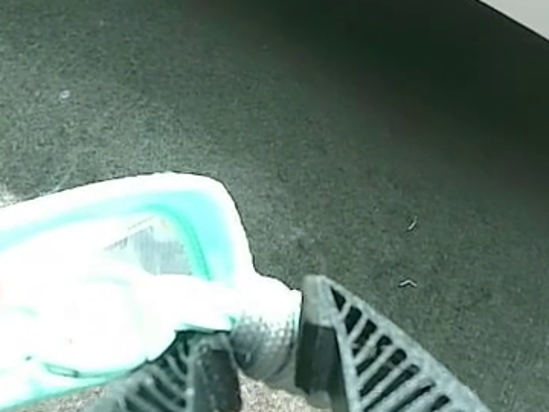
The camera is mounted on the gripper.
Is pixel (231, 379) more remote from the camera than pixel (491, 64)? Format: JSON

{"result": false}

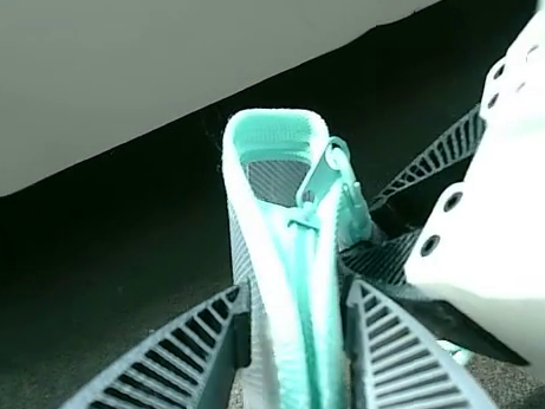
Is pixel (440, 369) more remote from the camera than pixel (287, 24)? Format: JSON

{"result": false}

